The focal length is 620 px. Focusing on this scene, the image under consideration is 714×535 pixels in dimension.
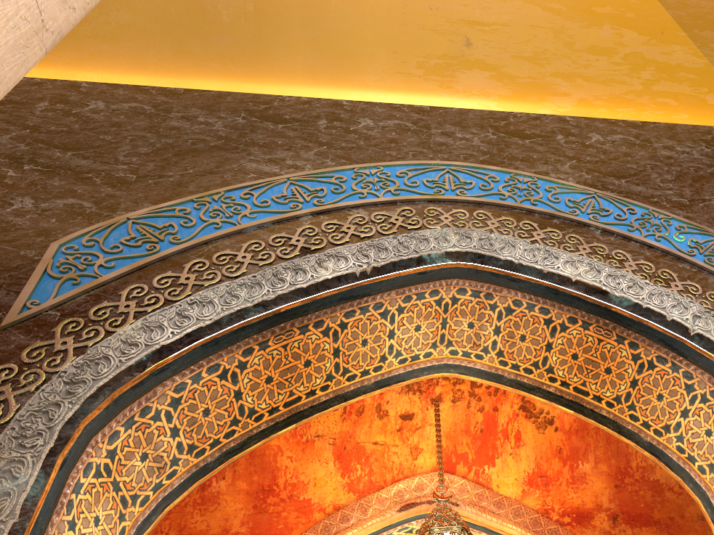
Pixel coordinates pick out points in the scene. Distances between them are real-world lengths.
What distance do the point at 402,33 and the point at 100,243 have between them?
10.1ft

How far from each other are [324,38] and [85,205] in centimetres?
244

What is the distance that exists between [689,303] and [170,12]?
476 centimetres

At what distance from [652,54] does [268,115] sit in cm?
354

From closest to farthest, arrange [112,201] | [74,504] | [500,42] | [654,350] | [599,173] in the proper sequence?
[74,504], [654,350], [112,201], [599,173], [500,42]

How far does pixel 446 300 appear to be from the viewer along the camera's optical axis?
4.24 m

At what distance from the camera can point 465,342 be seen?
4.48 m

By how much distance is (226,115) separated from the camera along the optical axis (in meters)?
5.49

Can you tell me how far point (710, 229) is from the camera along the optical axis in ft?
14.0

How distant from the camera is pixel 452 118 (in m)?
5.58

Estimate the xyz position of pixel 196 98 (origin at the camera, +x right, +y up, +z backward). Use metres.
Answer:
(-1.29, 1.38, -5.70)

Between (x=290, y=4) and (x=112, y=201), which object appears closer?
(x=112, y=201)

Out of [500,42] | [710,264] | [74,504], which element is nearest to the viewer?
[74,504]

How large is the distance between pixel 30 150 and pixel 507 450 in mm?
4766

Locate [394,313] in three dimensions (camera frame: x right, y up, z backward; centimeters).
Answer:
(25, -30, -418)

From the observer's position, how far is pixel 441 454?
5523 millimetres

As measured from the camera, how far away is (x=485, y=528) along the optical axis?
5932mm

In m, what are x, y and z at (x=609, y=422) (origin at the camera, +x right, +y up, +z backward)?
(1.84, -1.14, -4.20)

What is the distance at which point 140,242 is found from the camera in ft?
13.6

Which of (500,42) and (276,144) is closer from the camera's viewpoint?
(276,144)

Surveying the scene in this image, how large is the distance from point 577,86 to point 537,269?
264 centimetres

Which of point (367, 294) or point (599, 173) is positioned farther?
point (599, 173)

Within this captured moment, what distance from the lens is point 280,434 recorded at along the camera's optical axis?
174 inches
